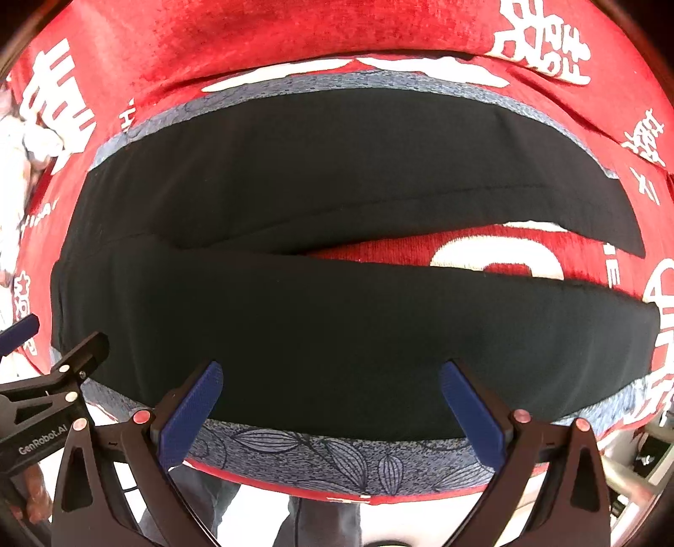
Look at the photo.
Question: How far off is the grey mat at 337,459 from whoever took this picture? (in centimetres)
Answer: 14.6 centimetres

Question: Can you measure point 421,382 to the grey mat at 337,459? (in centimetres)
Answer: 7.7 centimetres

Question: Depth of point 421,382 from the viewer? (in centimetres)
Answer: 14.0 centimetres

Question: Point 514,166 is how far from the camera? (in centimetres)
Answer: 15.1 centimetres

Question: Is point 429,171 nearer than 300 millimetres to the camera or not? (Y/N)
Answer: Y

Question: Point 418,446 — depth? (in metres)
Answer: 0.140 metres

